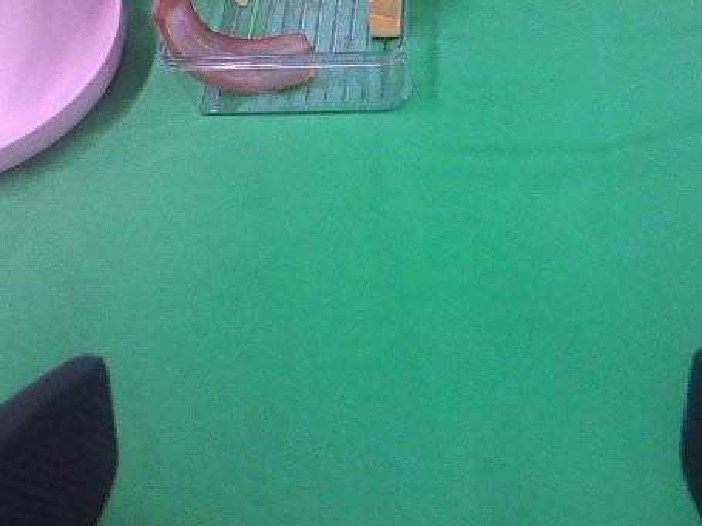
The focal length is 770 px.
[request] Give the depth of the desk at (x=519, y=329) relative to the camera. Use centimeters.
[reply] around 35 centimeters
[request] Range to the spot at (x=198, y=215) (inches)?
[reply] around 16 inches
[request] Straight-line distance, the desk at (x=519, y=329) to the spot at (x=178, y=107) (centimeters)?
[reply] around 24 centimeters
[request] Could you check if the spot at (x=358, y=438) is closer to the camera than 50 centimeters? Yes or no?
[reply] yes
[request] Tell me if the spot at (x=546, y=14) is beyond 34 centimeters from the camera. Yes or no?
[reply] yes
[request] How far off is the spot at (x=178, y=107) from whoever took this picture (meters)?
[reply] around 0.45 meters
